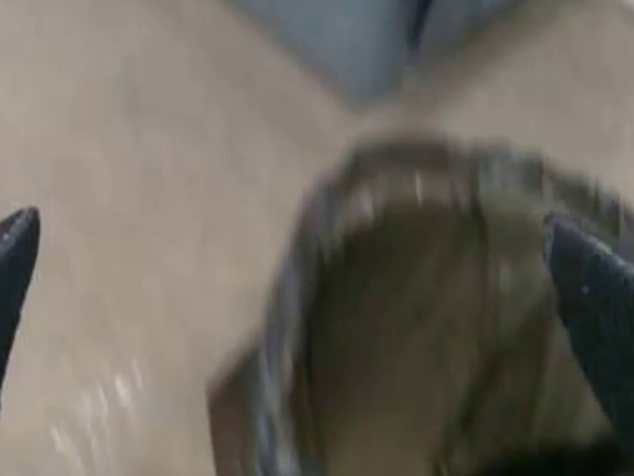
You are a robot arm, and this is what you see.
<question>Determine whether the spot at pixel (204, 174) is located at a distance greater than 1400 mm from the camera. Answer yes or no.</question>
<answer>no</answer>
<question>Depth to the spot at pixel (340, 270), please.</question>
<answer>approximately 309 mm</answer>
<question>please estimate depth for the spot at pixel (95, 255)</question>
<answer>approximately 533 mm</answer>
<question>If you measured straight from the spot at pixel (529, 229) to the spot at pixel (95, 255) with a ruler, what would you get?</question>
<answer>approximately 366 mm</answer>
